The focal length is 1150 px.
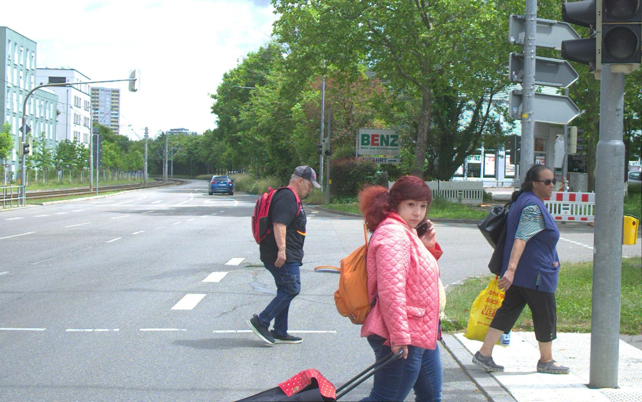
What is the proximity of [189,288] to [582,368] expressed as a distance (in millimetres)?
6949

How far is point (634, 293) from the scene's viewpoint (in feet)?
46.2

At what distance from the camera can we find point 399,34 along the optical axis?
45.3 meters

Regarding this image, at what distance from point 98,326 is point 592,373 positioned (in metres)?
4.91

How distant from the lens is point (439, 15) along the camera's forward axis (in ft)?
153

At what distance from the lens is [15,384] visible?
8.35 metres

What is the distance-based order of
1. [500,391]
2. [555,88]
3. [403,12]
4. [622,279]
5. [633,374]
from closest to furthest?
1. [500,391]
2. [633,374]
3. [555,88]
4. [622,279]
5. [403,12]

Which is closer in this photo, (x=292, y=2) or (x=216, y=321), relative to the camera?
(x=216, y=321)

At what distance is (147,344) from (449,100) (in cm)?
4507

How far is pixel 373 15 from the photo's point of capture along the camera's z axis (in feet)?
145

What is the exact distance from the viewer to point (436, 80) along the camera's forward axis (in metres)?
44.7

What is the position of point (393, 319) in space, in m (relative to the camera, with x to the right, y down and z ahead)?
(0.35, 0.57, 5.38)

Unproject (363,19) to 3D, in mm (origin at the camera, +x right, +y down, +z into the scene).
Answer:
(1758, -6927, 45207)

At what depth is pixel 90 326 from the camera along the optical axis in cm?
1129

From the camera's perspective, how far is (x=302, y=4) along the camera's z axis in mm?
45095

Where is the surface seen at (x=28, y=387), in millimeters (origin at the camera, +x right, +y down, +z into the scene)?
(-2089, 1362, 8241)

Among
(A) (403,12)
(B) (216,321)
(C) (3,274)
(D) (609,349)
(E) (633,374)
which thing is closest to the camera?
(E) (633,374)

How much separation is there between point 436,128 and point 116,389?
39.0 m

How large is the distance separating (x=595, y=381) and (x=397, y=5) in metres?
40.1

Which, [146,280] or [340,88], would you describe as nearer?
[146,280]

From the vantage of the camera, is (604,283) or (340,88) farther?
(340,88)

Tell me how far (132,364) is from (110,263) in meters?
9.99

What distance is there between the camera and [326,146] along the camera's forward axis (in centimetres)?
5912
